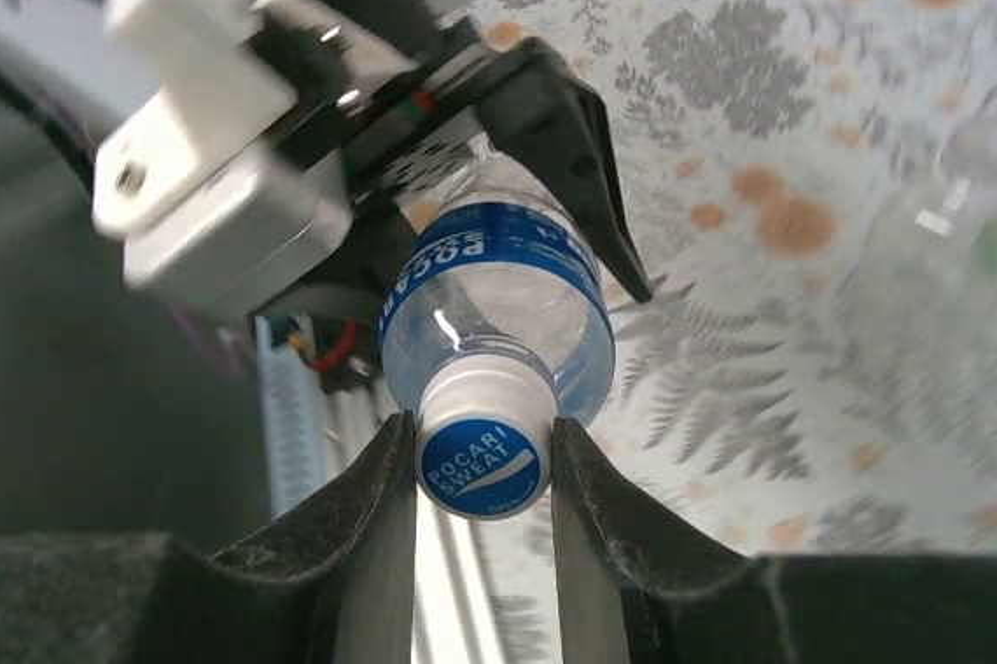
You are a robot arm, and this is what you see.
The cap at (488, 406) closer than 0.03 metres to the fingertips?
yes
